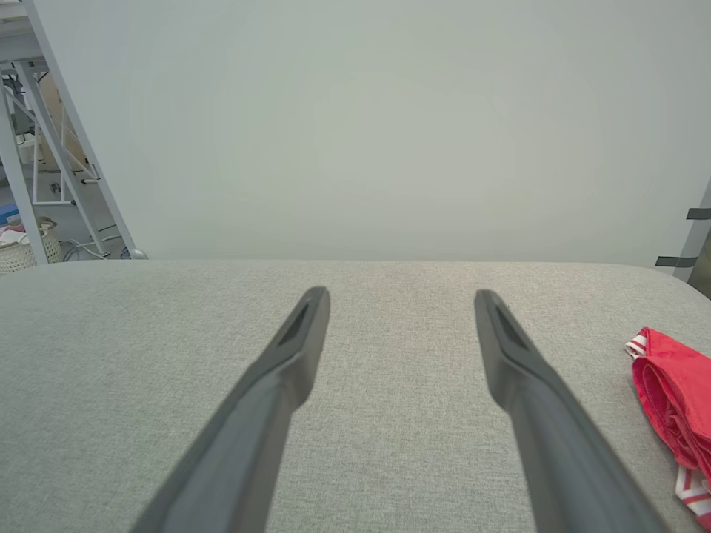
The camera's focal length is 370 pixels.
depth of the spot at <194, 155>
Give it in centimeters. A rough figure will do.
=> 76 cm
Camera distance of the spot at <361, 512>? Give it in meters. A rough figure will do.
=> 0.24 m
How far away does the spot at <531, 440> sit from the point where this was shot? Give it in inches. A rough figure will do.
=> 3 in
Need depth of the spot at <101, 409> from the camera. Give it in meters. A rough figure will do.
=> 0.33 m
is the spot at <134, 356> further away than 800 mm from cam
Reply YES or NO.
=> NO
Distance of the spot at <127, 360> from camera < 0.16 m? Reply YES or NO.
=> NO
